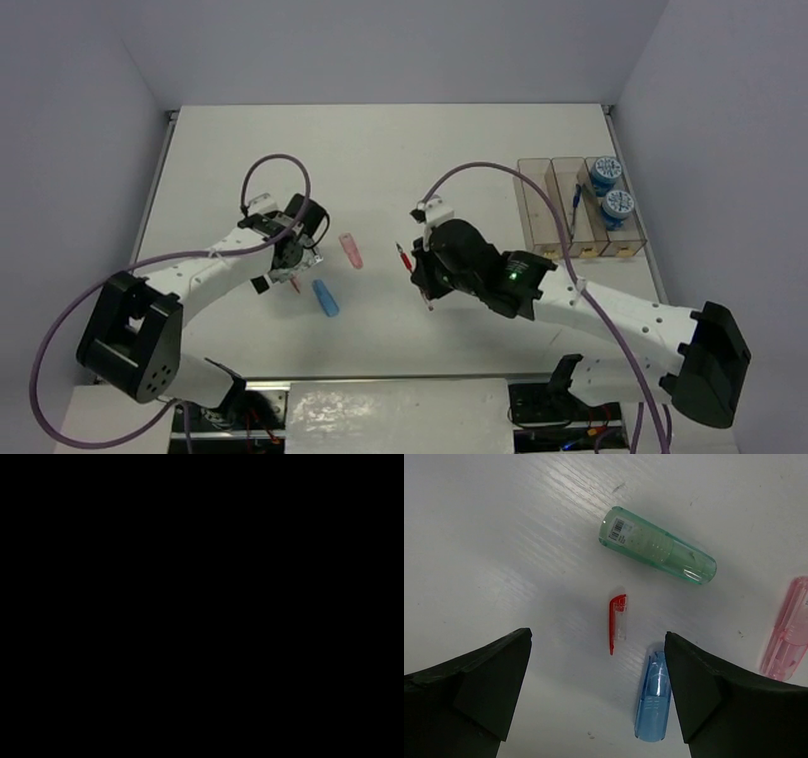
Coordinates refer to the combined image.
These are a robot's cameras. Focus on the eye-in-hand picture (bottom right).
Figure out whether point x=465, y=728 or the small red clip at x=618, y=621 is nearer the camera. point x=465, y=728
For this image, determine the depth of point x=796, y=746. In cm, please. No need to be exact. 5 cm
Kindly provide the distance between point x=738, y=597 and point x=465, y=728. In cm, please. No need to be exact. 18 cm
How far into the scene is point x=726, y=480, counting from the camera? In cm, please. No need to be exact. 16 cm
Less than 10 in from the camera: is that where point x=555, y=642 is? yes
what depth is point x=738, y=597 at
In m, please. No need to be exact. 0.18 m
